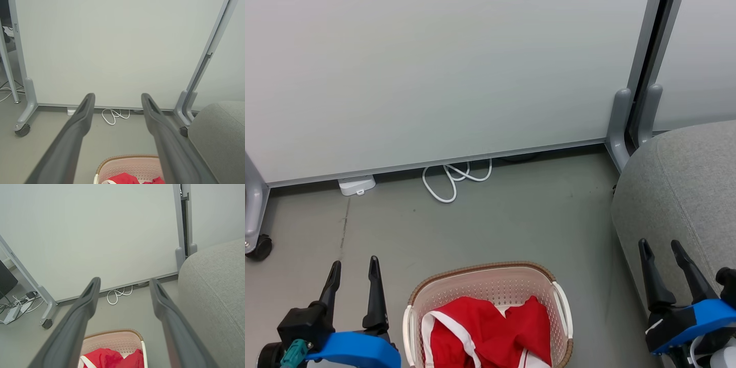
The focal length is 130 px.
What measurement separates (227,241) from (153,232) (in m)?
0.425

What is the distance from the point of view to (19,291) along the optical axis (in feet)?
5.220

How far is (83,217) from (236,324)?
2.273 ft

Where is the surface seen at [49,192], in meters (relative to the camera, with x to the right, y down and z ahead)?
(-0.340, -0.391, 0.574)

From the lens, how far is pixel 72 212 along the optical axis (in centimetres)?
61.7

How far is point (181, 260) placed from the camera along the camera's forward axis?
74.0 cm

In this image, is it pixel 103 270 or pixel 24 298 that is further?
pixel 24 298

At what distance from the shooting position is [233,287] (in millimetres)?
246

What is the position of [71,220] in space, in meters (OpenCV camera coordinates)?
(-0.259, -0.284, 0.639)

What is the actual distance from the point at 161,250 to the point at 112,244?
284mm

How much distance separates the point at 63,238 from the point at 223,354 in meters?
0.783

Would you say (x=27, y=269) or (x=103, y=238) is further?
(x=27, y=269)

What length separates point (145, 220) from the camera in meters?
0.629

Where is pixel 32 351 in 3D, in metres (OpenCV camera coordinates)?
(-0.526, 0.442, 0.722)

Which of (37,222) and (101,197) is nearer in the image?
(101,197)

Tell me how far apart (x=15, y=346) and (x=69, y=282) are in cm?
53.7

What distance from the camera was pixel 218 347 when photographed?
0.226m

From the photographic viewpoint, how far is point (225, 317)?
0.738 feet

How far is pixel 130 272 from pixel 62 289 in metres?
0.499

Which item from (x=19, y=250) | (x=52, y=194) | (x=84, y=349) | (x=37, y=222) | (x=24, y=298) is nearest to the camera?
(x=84, y=349)

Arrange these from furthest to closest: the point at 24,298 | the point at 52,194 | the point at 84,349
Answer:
the point at 24,298 > the point at 52,194 > the point at 84,349

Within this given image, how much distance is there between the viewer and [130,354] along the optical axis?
524 millimetres

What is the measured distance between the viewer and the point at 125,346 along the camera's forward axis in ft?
1.691
